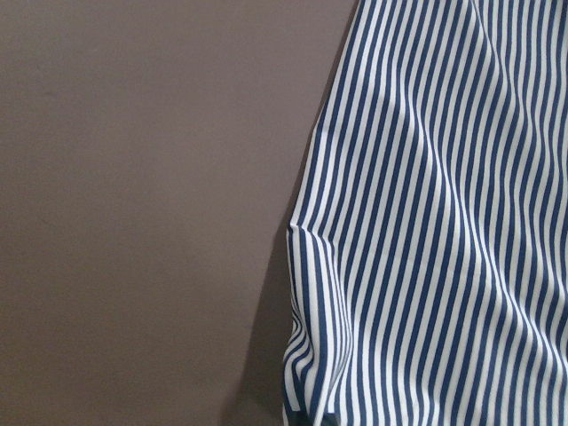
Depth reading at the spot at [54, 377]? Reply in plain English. The camera is separated from the spot at [54, 377] by 0.186 m.
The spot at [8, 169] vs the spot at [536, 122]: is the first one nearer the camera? yes
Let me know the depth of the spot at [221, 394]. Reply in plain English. From the lens, the spot at [221, 394] is about 0.191 m away.
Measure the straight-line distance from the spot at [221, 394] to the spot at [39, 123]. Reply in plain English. A straight line from the spot at [221, 394] to the spot at [39, 123] would be 0.161 m long.
